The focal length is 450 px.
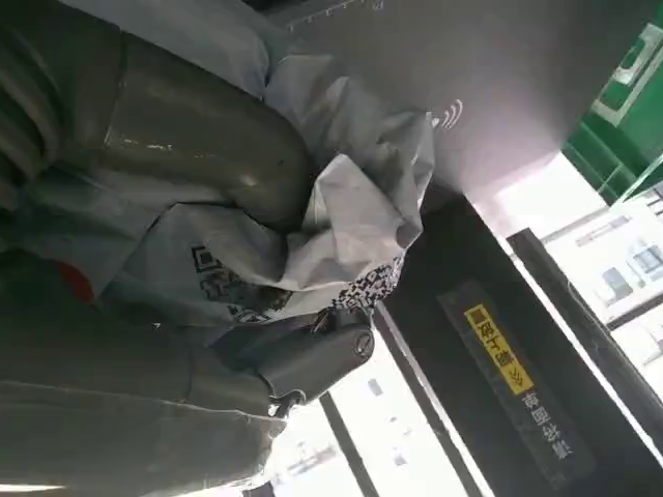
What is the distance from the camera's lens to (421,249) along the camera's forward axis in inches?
18.54

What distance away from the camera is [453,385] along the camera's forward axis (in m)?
0.414

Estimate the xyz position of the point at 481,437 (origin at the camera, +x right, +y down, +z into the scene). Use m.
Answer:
(0.133, 0.168, 0.394)

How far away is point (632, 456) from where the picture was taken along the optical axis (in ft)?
1.235

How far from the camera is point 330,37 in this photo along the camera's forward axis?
22.9 centimetres

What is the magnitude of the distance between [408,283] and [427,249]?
0.043 metres

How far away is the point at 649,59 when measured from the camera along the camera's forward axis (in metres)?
0.420

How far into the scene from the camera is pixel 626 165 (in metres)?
0.496

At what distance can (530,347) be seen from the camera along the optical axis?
421mm

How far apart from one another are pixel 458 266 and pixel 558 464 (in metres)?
0.196

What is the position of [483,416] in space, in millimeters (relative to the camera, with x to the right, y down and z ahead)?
(137, 152, 401)

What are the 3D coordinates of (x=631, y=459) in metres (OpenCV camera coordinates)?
(0.256, 0.180, 0.375)

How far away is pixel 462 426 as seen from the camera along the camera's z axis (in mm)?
399

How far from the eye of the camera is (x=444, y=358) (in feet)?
1.392

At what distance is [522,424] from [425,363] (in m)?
0.098

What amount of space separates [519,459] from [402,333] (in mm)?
147

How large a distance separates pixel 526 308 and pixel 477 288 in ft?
0.165
